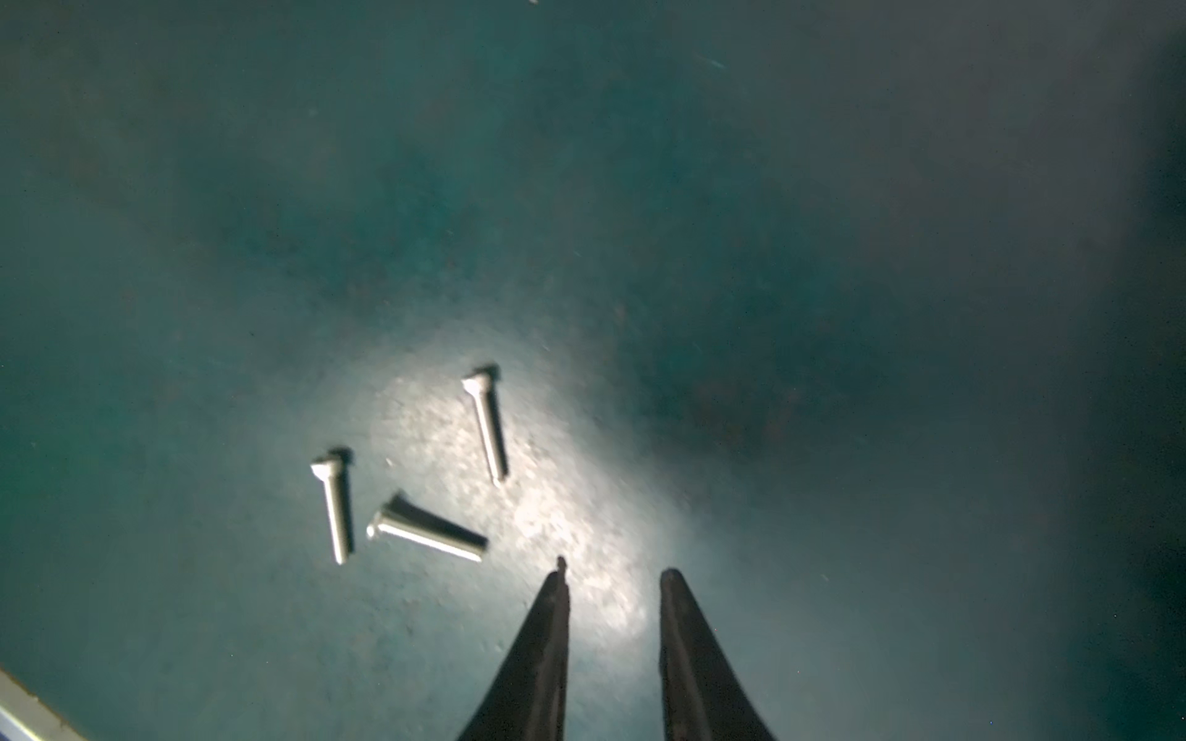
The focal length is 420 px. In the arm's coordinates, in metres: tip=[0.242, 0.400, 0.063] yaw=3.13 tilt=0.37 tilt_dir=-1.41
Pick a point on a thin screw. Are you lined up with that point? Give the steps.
Thin screw: pixel (327, 467)
Going straight down, the gripper lands at: (612, 502)
Error right in the image ≈ -0.094 m
Error up in the image ≈ 0.013 m
Image right, in the arm's axes = (cos(yaw), sin(yaw)) = (cos(3.13), sin(3.13)) = (-1.000, 0.012)
Image up, in the arm's axes = (-sin(yaw), cos(yaw)) = (-0.012, -1.000)
Move = error right × image right + error up × image up = -0.094 × (-1.000, 0.012) + 0.013 × (-0.012, -1.000) = (0.094, -0.014) m
Goal = tip + move = (0.242, 0.400) + (0.094, -0.014) = (0.336, 0.386) m
Distance to move = √(0.094² + (-0.014)²) = 0.095 m
Lined up (within 0.02 m)? 0.095 ≥ 0.02, so no
